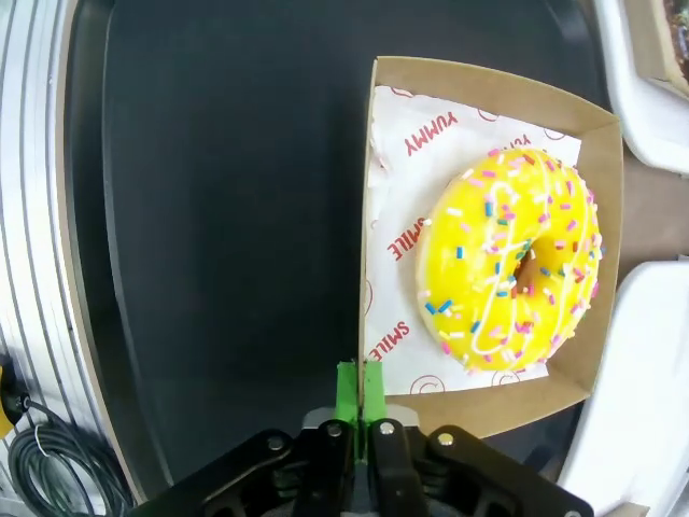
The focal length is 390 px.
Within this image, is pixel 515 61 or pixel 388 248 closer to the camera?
pixel 388 248

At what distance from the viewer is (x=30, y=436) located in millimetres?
276

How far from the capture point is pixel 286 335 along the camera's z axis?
0.177 meters

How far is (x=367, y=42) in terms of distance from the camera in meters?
0.157

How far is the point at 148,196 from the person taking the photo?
0.153 m

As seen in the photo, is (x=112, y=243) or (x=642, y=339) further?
(x=642, y=339)

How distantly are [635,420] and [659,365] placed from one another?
5.2 cm

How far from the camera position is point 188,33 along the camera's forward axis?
5.59 inches

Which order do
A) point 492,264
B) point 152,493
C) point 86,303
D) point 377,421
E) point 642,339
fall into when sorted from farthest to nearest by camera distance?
point 642,339 → point 152,493 → point 86,303 → point 492,264 → point 377,421

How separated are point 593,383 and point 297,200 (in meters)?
0.171

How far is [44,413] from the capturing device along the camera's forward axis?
27.9 centimetres

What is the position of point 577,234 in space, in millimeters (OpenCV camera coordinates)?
(89, -12, 130)

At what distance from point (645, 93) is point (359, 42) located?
191 millimetres

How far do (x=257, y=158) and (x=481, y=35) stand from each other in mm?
130

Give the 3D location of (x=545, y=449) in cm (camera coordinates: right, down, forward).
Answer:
(13.9, 12.8, 22.4)

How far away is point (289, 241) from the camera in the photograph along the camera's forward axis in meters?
0.169

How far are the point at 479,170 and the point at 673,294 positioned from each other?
0.702ft

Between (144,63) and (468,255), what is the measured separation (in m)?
0.158

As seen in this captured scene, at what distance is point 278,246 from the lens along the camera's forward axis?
168 millimetres

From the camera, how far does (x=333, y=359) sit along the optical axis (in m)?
0.183

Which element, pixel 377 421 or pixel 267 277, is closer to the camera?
pixel 377 421

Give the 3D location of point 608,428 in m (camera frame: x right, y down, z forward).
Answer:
(0.208, 0.128, 0.237)

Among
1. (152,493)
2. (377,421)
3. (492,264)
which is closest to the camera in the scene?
(377,421)
